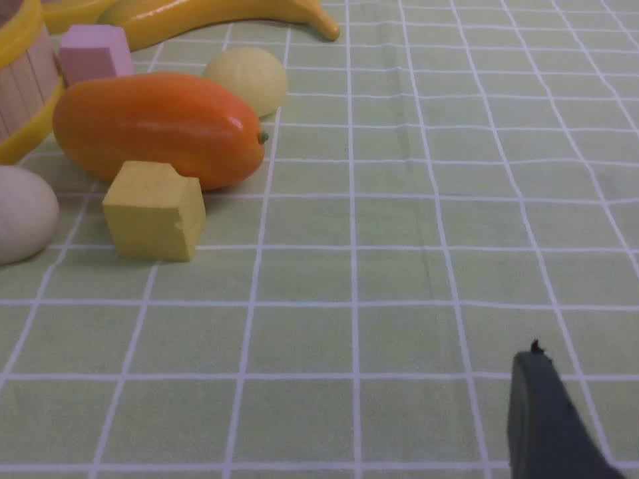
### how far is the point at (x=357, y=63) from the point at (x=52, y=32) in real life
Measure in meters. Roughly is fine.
approx 0.24 m

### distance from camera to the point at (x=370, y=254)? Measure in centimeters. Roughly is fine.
31 cm.

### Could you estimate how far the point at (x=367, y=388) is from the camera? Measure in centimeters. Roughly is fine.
Estimated at 25 cm.

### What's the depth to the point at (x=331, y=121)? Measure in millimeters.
It's 403 mm away.

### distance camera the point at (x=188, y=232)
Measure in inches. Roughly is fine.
Its depth is about 12 in.

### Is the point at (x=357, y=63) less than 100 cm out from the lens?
yep

